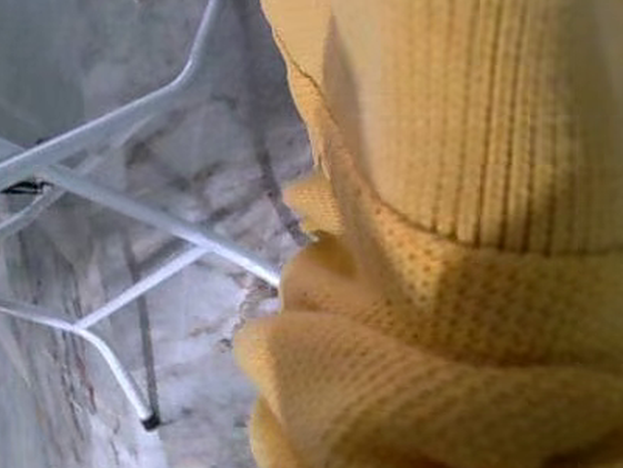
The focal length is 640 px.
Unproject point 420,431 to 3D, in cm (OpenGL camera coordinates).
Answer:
(1.1, -2.0, -6.4)

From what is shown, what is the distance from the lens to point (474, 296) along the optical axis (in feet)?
0.207

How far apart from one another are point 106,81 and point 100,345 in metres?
0.460

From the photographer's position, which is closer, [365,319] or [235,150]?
[365,319]

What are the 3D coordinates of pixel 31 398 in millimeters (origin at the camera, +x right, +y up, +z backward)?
(-557, -332, -1337)

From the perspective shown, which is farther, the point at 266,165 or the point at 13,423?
the point at 13,423

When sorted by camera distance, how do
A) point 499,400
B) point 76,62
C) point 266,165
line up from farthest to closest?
point 76,62 → point 266,165 → point 499,400

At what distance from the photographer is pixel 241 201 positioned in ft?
3.265

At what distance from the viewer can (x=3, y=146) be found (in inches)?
27.16

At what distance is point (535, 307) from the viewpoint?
0.063m

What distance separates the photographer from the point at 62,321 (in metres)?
0.992

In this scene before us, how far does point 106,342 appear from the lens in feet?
3.440

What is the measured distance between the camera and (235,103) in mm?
988

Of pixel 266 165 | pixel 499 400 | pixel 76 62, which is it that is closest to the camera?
pixel 499 400

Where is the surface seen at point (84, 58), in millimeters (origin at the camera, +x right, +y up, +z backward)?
(-403, 316, -1187)

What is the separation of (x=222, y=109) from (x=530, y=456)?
3.211ft

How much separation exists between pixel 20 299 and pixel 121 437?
37.4cm

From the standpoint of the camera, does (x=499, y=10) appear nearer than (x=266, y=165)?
Yes

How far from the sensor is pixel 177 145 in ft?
3.501

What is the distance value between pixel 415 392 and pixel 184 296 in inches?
40.58

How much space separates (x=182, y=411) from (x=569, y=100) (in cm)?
108.8

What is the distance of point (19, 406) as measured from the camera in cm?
136.4

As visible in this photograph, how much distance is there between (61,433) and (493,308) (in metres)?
1.373
